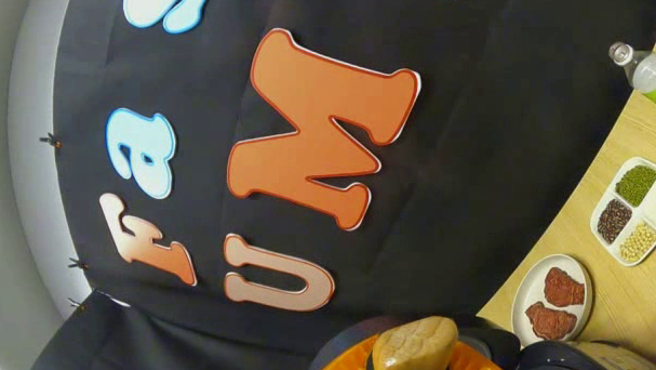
What's the distance from my viewpoint to the small plate near (553, 299)? About 46 centimeters
What's the distance from my viewpoint to the spoon near (414, 353)? About 9 centimeters
What's the distance from my viewpoint to the divided dish near (638, 213)? About 34 centimeters
What's the distance from my viewpoint to the point at (556, 202)? About 59 centimeters
What's the distance from my viewpoint to the point at (569, 214)? About 54 centimeters
What's the distance from my viewpoint to the point at (505, 122)? About 54 centimeters
